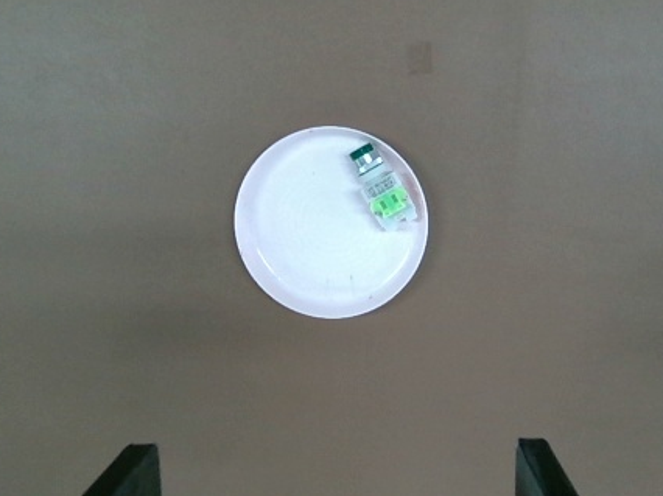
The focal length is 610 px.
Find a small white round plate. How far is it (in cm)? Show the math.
Position in the image: (315, 249)
Endpoints: (235, 222), (427, 222)
Span in the image = 427 - 235 = 192 px
Real span ~ 18.4 cm
Distance from the camera = focal length * real span / span in the image = 610 * 18.4 / 192 = 58.5 cm
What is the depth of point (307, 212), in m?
0.588
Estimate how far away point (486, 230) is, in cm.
58.8
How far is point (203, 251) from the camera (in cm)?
59.9
